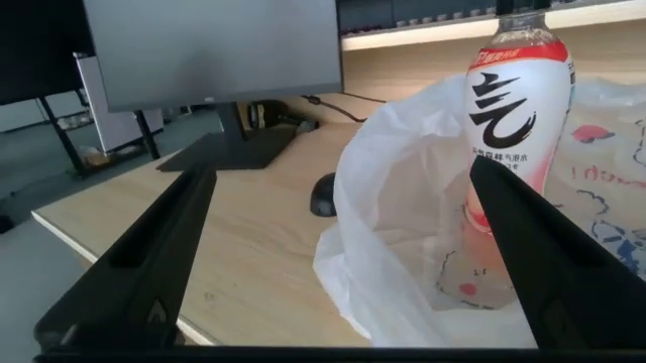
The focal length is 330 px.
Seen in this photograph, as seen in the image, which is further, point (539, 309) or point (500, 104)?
point (500, 104)

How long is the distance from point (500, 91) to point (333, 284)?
16.8 centimetres

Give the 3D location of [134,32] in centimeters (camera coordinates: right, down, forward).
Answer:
(-36.4, -29.3, 63.4)

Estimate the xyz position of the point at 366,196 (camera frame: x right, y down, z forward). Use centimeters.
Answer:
(2.5, 0.7, 18.3)

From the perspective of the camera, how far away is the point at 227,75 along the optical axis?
583 millimetres

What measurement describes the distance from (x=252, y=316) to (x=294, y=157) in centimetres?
32.8

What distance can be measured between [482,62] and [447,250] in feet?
0.53

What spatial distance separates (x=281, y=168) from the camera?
21.41 inches

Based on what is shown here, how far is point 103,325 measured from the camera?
62 millimetres

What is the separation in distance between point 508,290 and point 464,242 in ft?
0.16

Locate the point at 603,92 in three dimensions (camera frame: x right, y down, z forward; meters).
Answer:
(0.229, -0.075, 0.266)

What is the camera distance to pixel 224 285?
32.4 cm

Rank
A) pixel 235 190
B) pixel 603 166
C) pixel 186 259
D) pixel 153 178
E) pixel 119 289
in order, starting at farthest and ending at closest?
pixel 153 178 → pixel 235 190 → pixel 603 166 → pixel 186 259 → pixel 119 289

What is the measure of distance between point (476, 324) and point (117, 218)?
494 millimetres

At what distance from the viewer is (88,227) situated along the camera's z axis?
1.559ft

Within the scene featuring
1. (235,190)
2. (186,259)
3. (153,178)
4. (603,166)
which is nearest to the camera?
(186,259)

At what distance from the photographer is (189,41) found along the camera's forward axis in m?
0.59

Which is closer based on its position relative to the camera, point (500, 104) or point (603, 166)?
point (500, 104)

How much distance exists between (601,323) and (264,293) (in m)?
0.27

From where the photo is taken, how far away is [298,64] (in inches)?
20.78

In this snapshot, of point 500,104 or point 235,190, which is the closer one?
point 500,104

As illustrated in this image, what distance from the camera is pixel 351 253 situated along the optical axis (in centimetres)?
15.7

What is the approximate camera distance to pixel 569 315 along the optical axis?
73 millimetres
